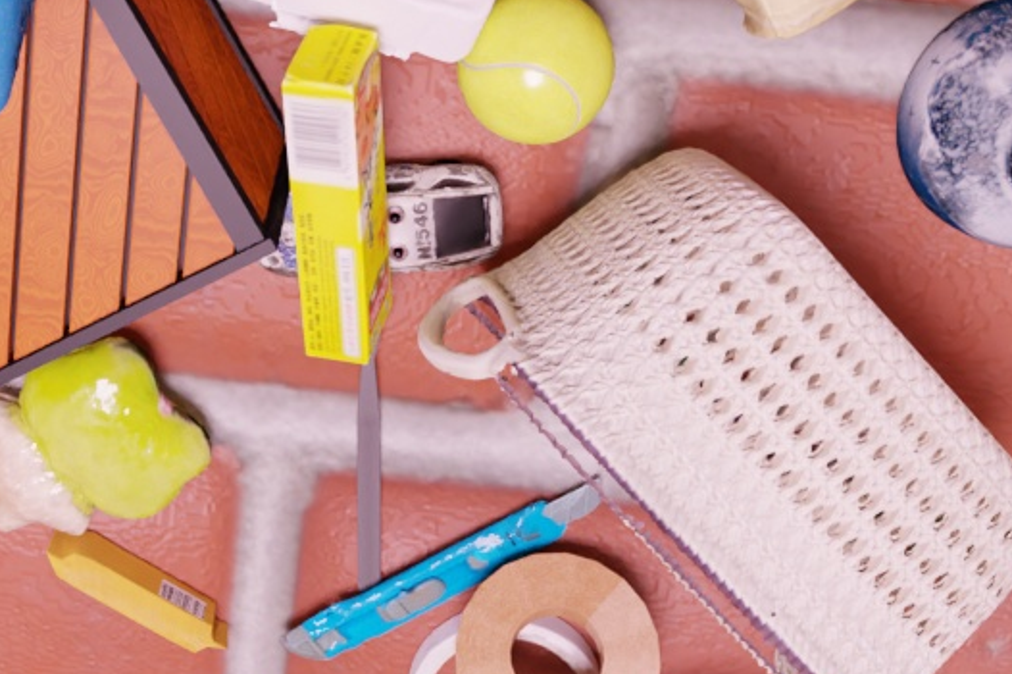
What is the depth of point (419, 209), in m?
0.75
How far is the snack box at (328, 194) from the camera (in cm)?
71.4
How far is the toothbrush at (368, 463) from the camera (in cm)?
82.6
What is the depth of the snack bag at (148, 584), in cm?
85.1
